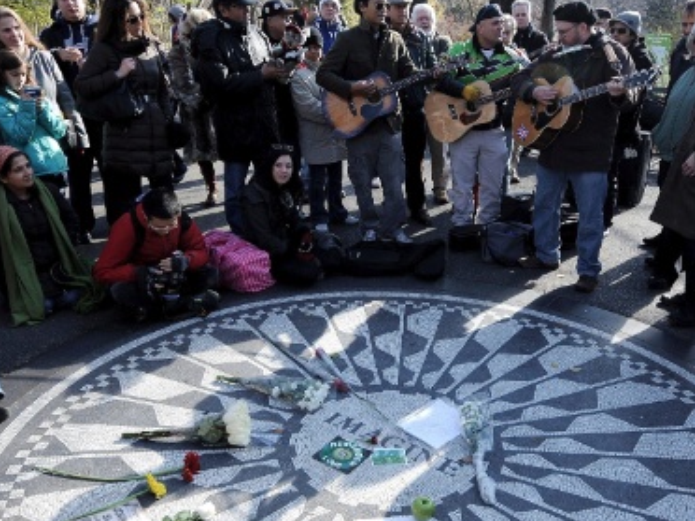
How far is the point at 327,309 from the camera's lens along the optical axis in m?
5.41

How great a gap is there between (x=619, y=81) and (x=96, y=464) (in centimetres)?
413

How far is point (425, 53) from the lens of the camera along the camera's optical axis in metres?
6.67

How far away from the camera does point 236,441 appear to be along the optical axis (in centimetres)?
367

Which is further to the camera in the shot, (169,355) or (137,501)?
(169,355)

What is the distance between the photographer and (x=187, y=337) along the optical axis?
196 inches

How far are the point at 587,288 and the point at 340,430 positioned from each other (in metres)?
2.65

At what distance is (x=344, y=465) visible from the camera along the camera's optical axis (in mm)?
3538

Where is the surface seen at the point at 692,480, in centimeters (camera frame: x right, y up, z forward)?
(168, -108, 335)

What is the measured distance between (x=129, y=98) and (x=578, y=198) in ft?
11.8

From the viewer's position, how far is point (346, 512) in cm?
322

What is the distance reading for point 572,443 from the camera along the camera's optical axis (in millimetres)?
3680

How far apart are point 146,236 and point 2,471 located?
2.04 meters

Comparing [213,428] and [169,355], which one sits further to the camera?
[169,355]

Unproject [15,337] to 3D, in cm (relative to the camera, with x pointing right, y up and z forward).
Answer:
(-230, -53, 505)

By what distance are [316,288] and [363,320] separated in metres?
0.69

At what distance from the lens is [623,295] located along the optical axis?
5.50 metres

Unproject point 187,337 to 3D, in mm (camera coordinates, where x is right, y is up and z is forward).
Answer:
(-1105, -531, 4979)

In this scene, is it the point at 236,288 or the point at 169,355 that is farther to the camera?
the point at 236,288

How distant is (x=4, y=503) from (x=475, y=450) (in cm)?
225

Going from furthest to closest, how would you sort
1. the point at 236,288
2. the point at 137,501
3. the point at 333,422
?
1. the point at 236,288
2. the point at 333,422
3. the point at 137,501

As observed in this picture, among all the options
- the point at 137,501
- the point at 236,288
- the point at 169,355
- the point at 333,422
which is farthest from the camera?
the point at 236,288

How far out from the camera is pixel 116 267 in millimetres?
5208
